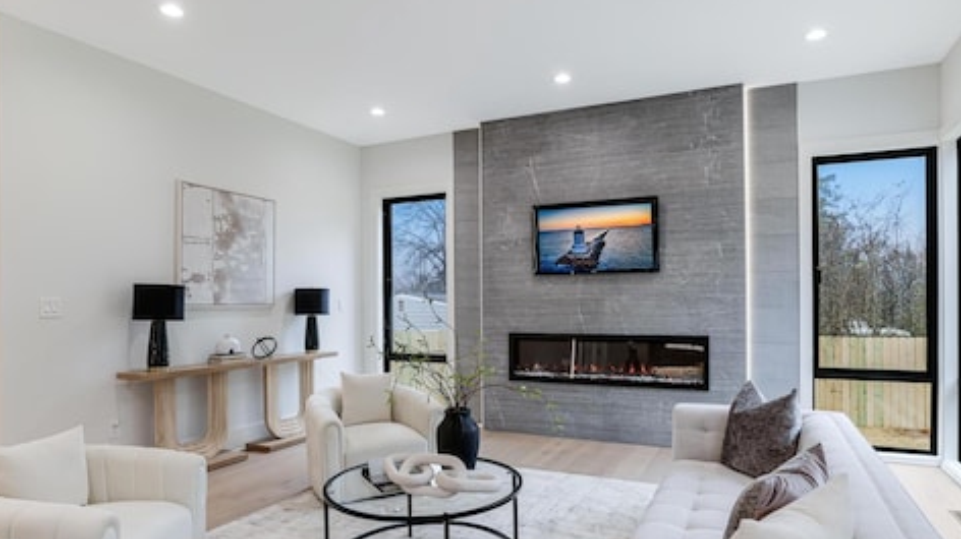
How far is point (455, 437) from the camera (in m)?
3.00
